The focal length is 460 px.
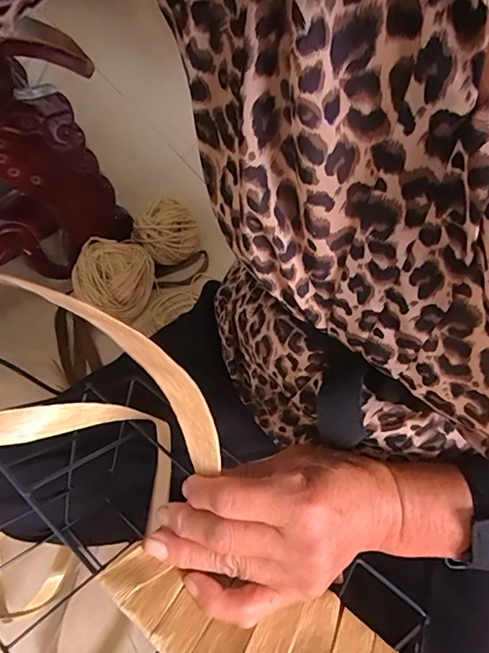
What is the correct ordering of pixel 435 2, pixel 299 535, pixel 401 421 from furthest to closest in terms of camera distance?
pixel 401 421 → pixel 299 535 → pixel 435 2

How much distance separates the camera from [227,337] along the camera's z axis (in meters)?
0.410

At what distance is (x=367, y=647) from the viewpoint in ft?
0.894

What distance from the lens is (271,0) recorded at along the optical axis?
0.526 ft

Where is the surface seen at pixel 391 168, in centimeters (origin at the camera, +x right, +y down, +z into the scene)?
(5.5, -6.0, 17.5)

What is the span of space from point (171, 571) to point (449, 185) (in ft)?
0.813

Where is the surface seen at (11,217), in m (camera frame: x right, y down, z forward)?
(-0.456, -0.213, 0.908)

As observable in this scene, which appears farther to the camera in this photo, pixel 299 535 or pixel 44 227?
pixel 44 227

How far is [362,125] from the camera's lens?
0.573ft

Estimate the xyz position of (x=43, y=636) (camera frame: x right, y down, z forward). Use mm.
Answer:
(-315, 487, 728)

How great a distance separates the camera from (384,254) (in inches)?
7.95

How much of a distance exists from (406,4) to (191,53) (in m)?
0.093

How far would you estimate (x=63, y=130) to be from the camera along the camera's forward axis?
858mm

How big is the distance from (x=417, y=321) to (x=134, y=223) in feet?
3.116

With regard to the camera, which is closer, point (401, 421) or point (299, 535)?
point (299, 535)

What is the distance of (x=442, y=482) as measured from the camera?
282mm

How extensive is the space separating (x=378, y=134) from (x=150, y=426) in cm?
27.6

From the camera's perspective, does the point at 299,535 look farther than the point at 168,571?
No

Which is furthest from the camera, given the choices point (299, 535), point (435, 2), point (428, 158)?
point (299, 535)

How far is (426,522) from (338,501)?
67 millimetres

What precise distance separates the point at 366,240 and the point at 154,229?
33.70 inches

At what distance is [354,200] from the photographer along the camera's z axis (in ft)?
0.645

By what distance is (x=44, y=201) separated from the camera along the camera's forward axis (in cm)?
92.5
